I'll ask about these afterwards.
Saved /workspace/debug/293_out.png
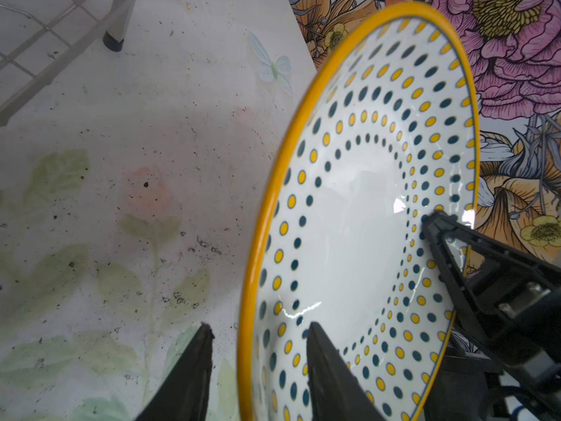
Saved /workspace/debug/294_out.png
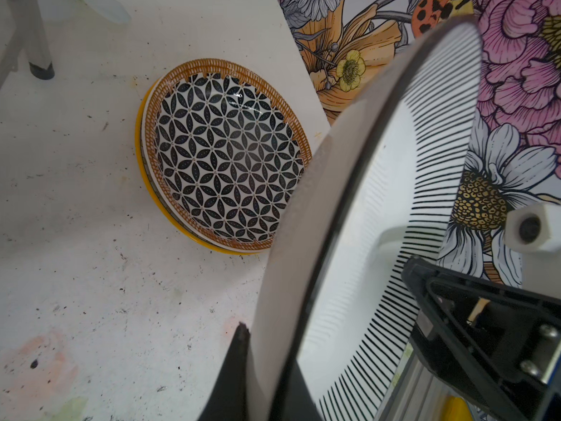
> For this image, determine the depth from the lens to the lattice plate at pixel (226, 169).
273mm
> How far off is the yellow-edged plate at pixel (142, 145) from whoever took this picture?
195mm
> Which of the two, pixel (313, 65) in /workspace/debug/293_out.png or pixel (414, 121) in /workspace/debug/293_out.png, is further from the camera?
pixel (313, 65) in /workspace/debug/293_out.png
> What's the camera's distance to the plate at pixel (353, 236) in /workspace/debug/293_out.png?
142mm
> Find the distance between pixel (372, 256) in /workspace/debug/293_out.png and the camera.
162mm
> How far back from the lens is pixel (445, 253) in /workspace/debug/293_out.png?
186mm
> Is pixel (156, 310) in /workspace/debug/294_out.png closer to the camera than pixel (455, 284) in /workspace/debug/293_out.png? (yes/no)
no
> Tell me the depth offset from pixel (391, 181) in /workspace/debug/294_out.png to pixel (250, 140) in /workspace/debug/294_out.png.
143mm
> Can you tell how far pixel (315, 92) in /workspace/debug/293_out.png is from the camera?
70mm
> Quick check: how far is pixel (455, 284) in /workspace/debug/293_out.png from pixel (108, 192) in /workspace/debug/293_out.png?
271mm
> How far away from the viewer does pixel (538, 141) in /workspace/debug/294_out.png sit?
343mm
